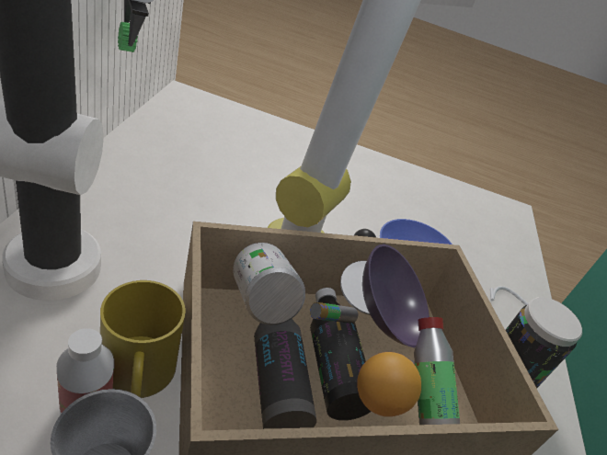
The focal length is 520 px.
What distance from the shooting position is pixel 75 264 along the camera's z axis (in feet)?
2.27

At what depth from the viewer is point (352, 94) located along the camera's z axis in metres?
0.65

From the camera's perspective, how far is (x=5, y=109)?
54.4 cm

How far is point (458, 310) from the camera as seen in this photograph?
0.76 metres

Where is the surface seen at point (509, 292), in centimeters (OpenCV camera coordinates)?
(37.1, 11.7, 92.9)

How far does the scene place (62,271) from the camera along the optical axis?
0.68 meters

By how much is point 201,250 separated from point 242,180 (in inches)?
11.99

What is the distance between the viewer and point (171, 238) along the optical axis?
0.82 metres

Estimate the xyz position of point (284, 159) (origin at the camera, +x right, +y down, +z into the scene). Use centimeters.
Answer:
(-3.9, -14.1, 108.1)

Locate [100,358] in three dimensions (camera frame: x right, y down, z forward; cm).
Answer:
(-20.1, 13.0, 52.3)

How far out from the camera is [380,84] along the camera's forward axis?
25.61 inches

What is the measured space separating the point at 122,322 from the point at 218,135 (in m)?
0.55

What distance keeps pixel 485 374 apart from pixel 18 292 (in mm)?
615

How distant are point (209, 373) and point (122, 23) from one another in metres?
0.56

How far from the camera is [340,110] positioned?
2.196ft

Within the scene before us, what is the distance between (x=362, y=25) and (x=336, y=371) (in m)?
0.41

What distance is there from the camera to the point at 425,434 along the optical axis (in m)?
0.53

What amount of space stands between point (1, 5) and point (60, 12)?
46 mm
